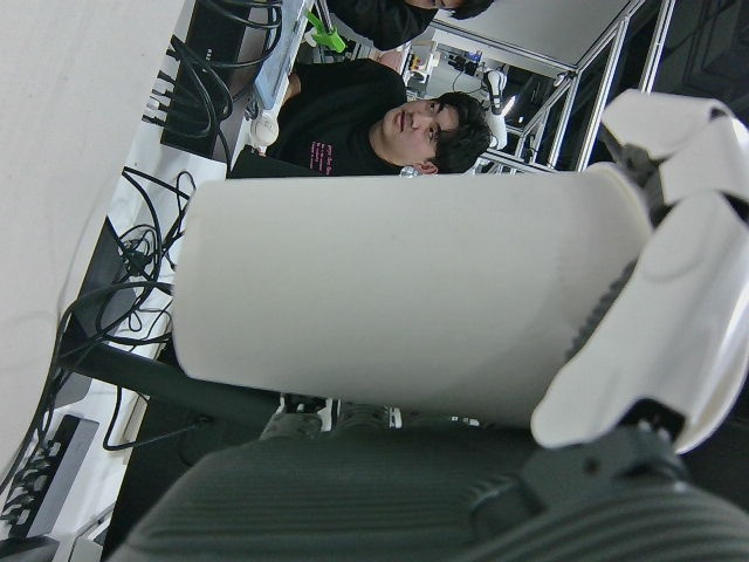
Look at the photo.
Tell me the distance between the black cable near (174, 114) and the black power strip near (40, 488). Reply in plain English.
The distance from the black cable near (174, 114) to the black power strip near (40, 488) is 45.4 cm.
